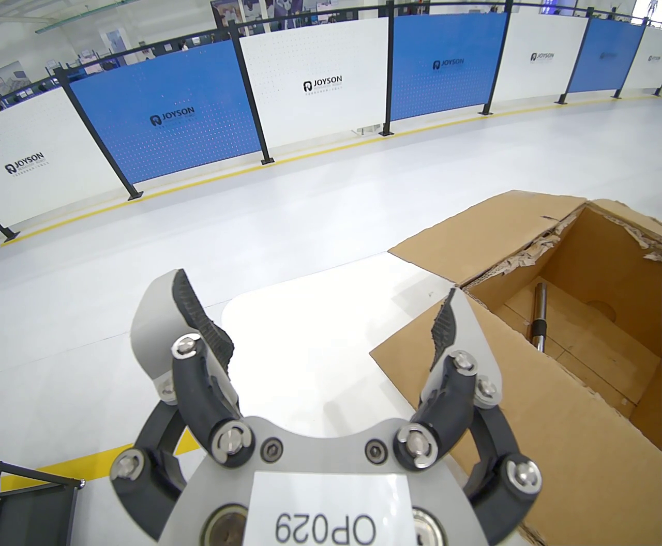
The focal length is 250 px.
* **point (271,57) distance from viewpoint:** 209.6 centimetres
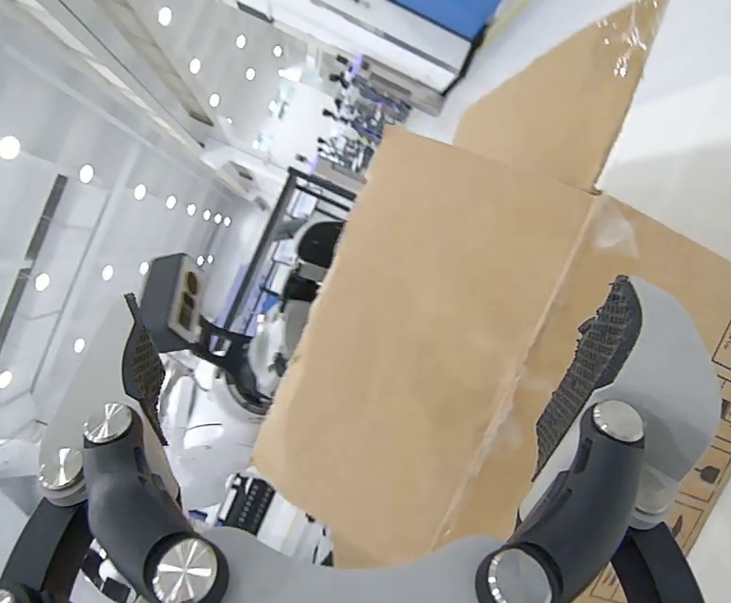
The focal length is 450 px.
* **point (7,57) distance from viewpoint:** 389.6 centimetres
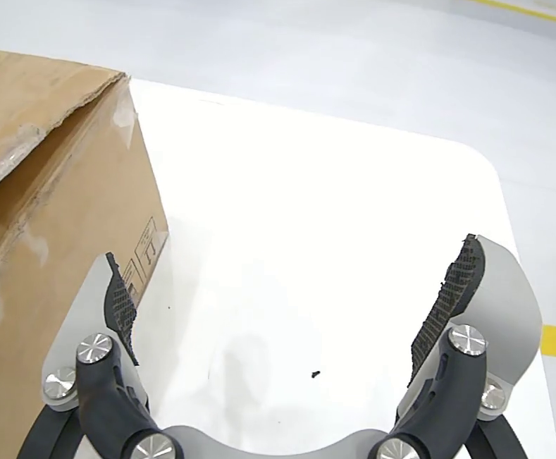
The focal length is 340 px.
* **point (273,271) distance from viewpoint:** 30.5 centimetres
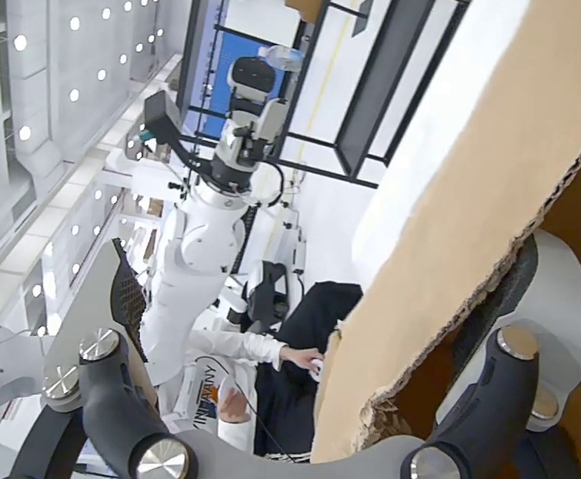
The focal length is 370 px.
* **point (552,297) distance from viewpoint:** 8.0 centimetres
